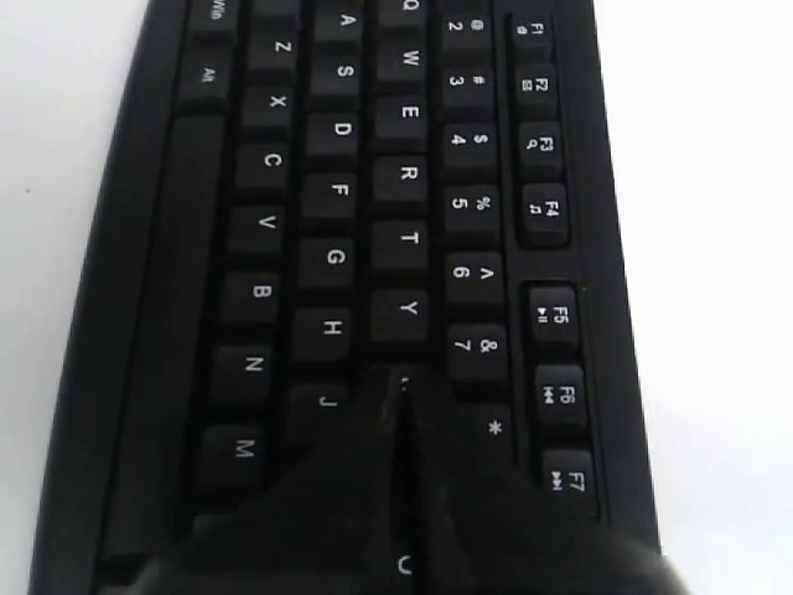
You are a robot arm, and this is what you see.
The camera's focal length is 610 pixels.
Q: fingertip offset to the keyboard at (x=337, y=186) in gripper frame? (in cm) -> 1.7 centimetres to the left, 3.7 centimetres up, 6.3 centimetres forward
